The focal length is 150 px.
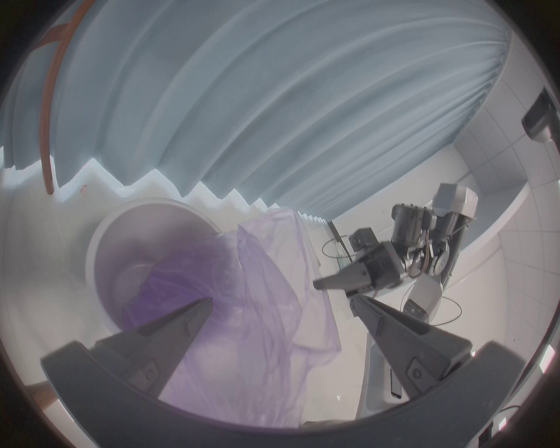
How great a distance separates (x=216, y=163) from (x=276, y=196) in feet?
1.466

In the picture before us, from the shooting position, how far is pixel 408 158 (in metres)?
1.234

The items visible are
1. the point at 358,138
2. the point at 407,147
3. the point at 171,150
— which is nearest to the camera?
the point at 171,150

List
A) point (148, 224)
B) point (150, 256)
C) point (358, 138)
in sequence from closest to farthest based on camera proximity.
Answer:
point (148, 224) → point (150, 256) → point (358, 138)

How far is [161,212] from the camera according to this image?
0.671 ft

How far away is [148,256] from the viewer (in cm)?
25.6

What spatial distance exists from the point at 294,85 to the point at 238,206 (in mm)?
611

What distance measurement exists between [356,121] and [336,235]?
201.4cm

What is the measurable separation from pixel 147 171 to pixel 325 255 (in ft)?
4.956

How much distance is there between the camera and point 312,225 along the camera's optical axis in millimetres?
1622

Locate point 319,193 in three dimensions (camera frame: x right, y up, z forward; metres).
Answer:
(0.310, 0.240, 1.140)

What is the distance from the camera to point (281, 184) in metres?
0.830

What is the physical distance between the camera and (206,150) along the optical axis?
0.367 m

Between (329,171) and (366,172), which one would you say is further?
(366,172)

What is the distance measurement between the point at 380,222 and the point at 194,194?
2.410 meters

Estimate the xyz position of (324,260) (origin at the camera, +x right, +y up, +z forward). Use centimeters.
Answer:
(42.4, -33.9, 138.4)

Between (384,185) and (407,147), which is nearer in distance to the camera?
(407,147)

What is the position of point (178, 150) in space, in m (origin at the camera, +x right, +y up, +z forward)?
(-0.293, 0.214, 0.362)

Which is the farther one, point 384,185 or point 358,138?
point 384,185

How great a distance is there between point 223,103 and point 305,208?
1.127m

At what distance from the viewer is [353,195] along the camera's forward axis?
1624 millimetres

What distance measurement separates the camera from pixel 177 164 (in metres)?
0.387

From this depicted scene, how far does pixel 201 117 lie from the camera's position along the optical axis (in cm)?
31.2
